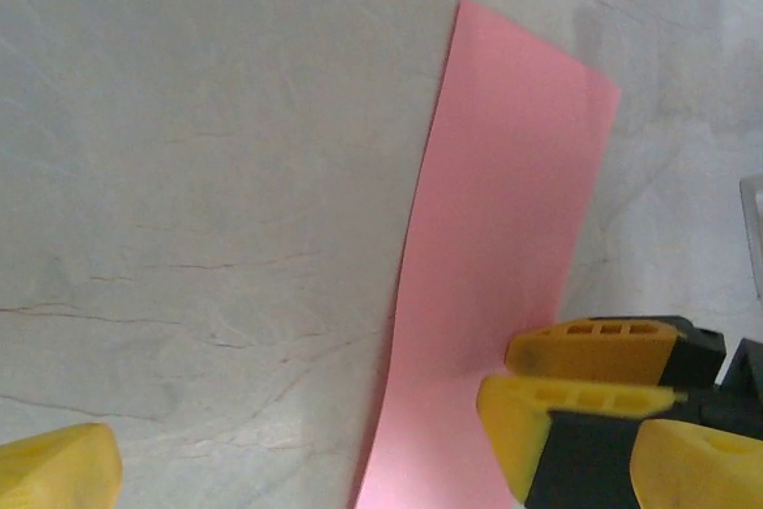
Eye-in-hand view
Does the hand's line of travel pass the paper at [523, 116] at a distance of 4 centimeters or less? no
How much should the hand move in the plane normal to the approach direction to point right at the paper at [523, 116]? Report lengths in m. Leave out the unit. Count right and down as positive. 0.059, -0.034
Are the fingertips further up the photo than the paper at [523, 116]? no
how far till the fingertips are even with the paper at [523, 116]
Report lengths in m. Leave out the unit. 0.132
